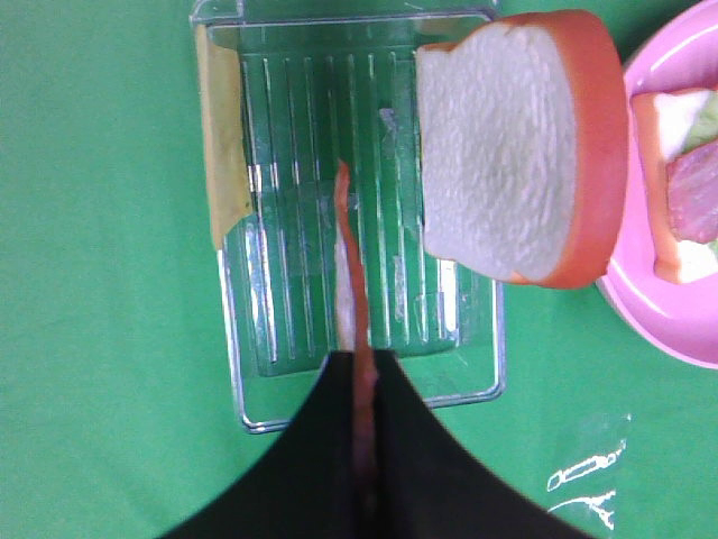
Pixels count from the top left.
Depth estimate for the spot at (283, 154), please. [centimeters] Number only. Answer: 29.2
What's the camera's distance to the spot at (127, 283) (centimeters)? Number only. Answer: 29.2
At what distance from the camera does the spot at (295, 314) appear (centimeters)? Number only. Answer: 30.7
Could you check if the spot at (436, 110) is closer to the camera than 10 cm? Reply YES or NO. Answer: NO.
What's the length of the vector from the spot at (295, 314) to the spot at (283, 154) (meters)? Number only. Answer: 0.088
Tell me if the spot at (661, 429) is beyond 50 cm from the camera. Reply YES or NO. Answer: NO.
